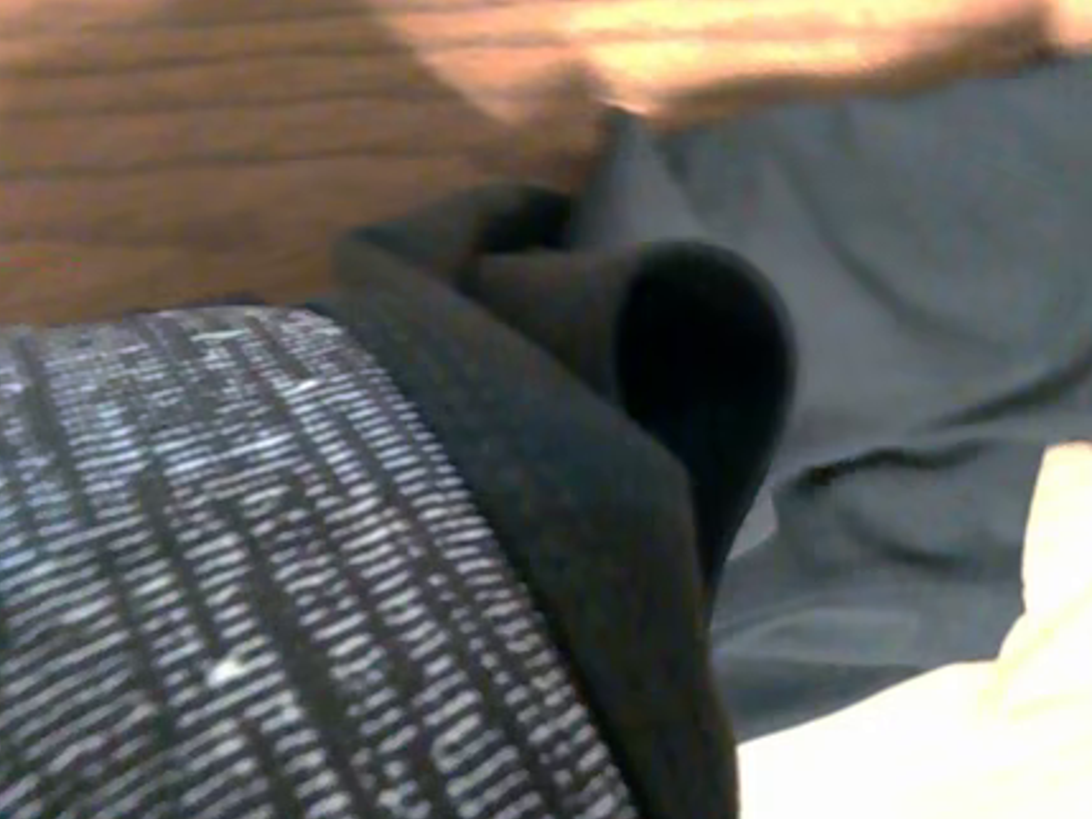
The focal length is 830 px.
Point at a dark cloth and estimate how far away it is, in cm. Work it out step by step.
Pixel: (917, 209)
Edges: (845, 100), (920, 670)
Size in the image = sqrt((920 - 845)^2 + (670 - 100)^2) = 575 px
True size ≈ 20.2 cm
Depth = focal length * true size / size in the image = 830 * 20.2 / 575 = 29.2 cm
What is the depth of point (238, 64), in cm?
21.7
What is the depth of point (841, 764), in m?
0.304
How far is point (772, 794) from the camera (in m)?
0.298
